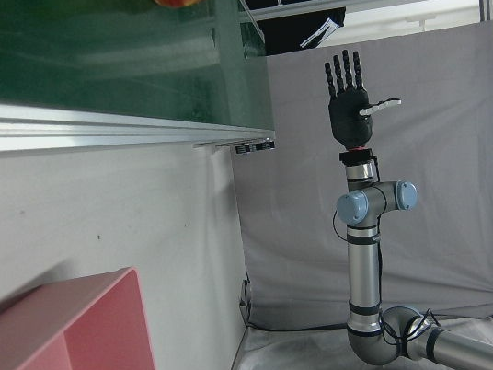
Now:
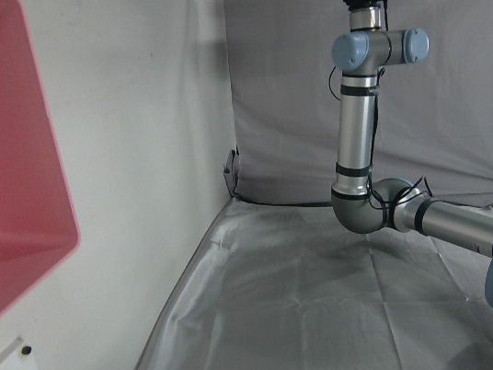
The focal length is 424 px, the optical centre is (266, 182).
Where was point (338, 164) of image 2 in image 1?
[351, 303]
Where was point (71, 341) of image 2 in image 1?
out of view
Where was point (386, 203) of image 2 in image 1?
[399, 339]
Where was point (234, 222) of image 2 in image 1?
[254, 357]
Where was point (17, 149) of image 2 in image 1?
out of view
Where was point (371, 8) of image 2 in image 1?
[363, 165]
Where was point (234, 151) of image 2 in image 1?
[245, 280]
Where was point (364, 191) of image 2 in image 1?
[377, 328]
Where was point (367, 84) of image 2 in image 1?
[370, 233]
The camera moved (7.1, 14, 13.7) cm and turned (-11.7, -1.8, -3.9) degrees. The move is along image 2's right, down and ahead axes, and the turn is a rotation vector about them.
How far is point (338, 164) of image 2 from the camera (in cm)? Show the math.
Match in image 1: (351, 303)
Lens distortion: small
With the camera's turn undone = (351, 303) rotated by (11.7, 1.8, 3.9) degrees = (356, 220)
Disparity in y = 220 - 164 = 56 px
Pixels from centre = 220 - 182 = 38 px
Depth = (focal length * move down - pixels from centre * move ahead) / disparity = (424 * 14 - 38 * 13.7) / 56 = (5936 - 520.6) / 56 = 5415.4 / 56 = 96.7 cm
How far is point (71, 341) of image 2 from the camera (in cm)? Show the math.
Match in image 1: out of view, so can't triangulate
Depth by eye: about 57.4 cm
